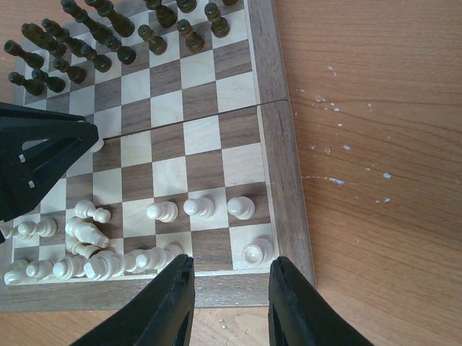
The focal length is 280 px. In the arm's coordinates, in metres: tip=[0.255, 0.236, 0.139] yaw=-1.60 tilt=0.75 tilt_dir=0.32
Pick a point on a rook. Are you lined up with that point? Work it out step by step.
Rook: pixel (32, 59)
Going straight down, the gripper lands at: (282, 249)
Offset right in the picture ≈ -0.247 m
Offset up in the picture ≈ 0.190 m
Picture right, in the arm's axes = (cos(yaw), sin(yaw)) = (cos(-1.60), sin(-1.60)) = (-0.029, -1.000)
Picture up, in the arm's axes = (-sin(yaw), cos(yaw)) = (1.000, -0.029)
Move = offset right × picture right + offset up × picture up = -0.247 × (-0.029, -1.000) + 0.190 × (1.000, -0.029) = (0.197, 0.241) m
Goal = tip + move = (0.255, 0.236) + (0.197, 0.241) = (0.452, 0.477) m
Distance to move = √(0.197² + 0.241²) = 0.311 m
Lined up (within 0.02 m)? 0.311 ≥ 0.02, so no
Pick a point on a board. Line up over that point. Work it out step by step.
Board: pixel (193, 125)
Going straight down, the gripper lands at: (282, 249)
Offset right in the picture ≈ -0.066 m
Offset up in the picture ≈ 0.096 m
Picture right, in the arm's axes = (cos(yaw), sin(yaw)) = (cos(-1.60), sin(-1.60)) = (-0.029, -1.000)
Picture up, in the arm's axes = (-sin(yaw), cos(yaw)) = (1.000, -0.029)
Move = offset right × picture right + offset up × picture up = -0.066 × (-0.029, -1.000) + 0.096 × (1.000, -0.029) = (0.098, 0.063) m
Goal = tip + move = (0.255, 0.236) + (0.098, 0.063) = (0.353, 0.299) m
Distance to move = √(0.098² + 0.063²) = 0.117 m
Lined up before the move (within 0.02 m)? 0.117 ≥ 0.02, so no
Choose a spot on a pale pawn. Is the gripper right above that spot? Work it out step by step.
Pale pawn: pixel (85, 209)
Going straight down, the gripper lands at: (282, 249)
Offset right in the picture ≈ -0.158 m
Offset up in the picture ≈ 0.031 m
Picture right, in the arm's axes = (cos(yaw), sin(yaw)) = (cos(-1.60), sin(-1.60)) = (-0.029, -1.000)
Picture up, in the arm's axes = (-sin(yaw), cos(yaw)) = (1.000, -0.029)
Move = offset right × picture right + offset up × picture up = -0.158 × (-0.029, -1.000) + 0.031 × (1.000, -0.029) = (0.036, 0.157) m
Goal = tip + move = (0.255, 0.236) + (0.036, 0.157) = (0.291, 0.393) m
Distance to move = √(0.036² + 0.157²) = 0.161 m
Lined up (within 0.02 m)? 0.161 ≥ 0.02, so no
